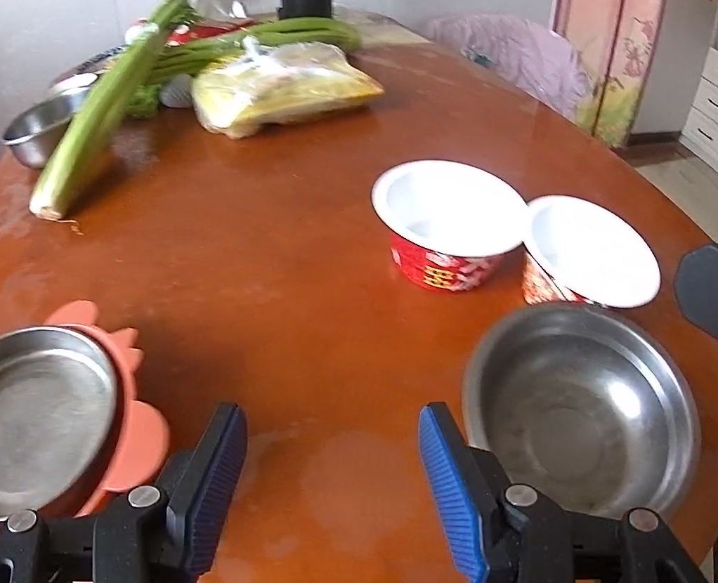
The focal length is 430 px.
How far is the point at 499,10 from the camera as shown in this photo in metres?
1.261

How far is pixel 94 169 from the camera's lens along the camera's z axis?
43.1 cm

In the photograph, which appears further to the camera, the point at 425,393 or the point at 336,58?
the point at 336,58

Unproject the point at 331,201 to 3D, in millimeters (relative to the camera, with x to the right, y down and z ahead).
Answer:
(-23, -80, 375)

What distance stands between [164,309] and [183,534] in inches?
9.75

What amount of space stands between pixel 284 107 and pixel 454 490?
1.476ft

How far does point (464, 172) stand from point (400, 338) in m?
0.141

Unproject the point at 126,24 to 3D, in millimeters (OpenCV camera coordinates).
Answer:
(-604, -716, 862)

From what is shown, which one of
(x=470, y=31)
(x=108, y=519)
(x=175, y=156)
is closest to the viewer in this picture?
(x=108, y=519)

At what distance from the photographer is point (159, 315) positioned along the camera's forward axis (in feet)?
0.930

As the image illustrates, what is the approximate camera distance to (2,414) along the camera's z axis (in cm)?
18.8

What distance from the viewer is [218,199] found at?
37.8 cm

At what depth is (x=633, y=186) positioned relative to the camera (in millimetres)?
426

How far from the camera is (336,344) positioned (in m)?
0.270

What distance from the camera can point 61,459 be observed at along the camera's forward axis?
0.582ft

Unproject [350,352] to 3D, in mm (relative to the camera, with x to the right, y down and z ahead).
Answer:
(-5, 38, 267)

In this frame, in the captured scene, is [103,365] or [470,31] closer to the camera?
[103,365]

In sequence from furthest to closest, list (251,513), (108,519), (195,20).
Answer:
(195,20) > (251,513) > (108,519)

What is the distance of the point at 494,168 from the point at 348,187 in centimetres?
15.9

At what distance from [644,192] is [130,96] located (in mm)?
622

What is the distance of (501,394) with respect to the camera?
22.3cm

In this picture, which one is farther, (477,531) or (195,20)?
(195,20)

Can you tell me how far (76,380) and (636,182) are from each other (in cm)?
58.1
